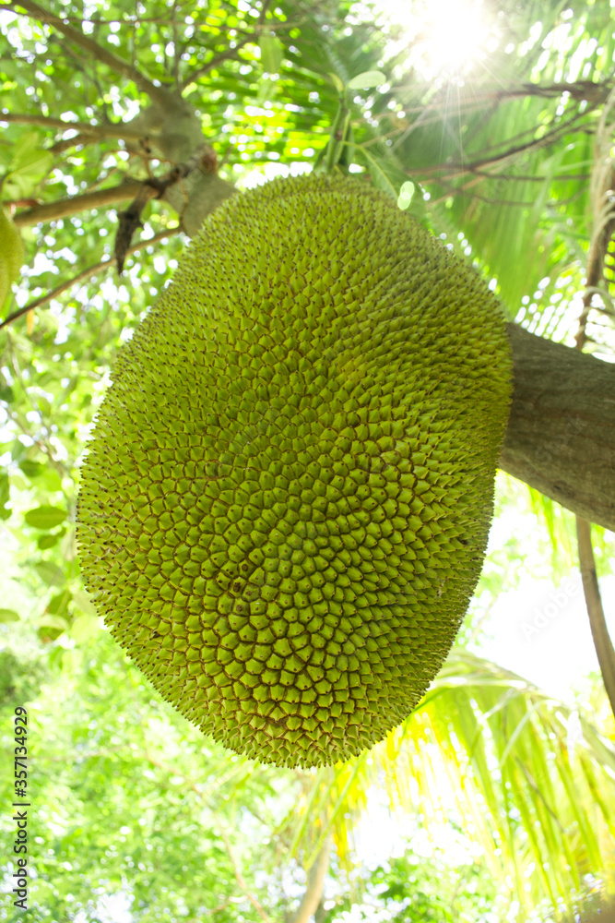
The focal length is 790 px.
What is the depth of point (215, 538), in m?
0.552
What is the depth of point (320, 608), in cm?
54.0
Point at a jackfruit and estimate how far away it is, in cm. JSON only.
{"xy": [299, 471], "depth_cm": 55.6}
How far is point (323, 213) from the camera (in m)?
0.645
